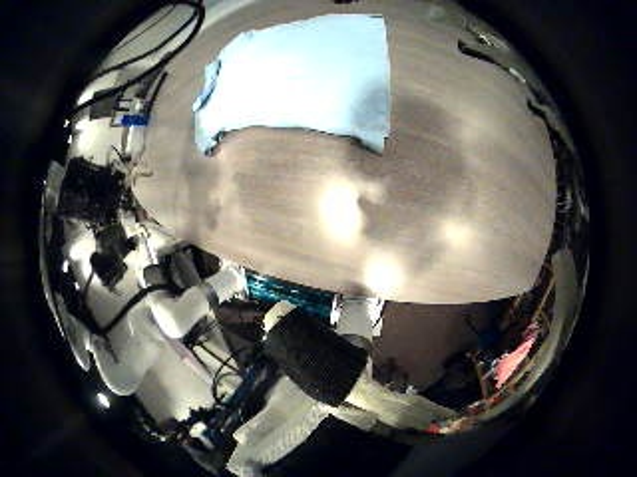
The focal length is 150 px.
(1) In terms of distance to the camera, which is greater: point [319, 313] or the wooden table at pixel [399, 219]?
Solution: Point [319, 313]
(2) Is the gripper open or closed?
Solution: It can't be clearly told from this view whether the gripper is open or closed.
(3) From the camera's point of view, which is nearer: point [202, 352] or point [434, 247]?
Solution: Point [434, 247]
(4) What's the camera depth reading for point [227, 189]?
Solution: 34 centimeters
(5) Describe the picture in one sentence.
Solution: A fisheye view shows a light blue cloth lying on a wooden table, with robot equipment and cables around the table's edge.
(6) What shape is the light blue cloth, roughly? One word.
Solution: Rectangular
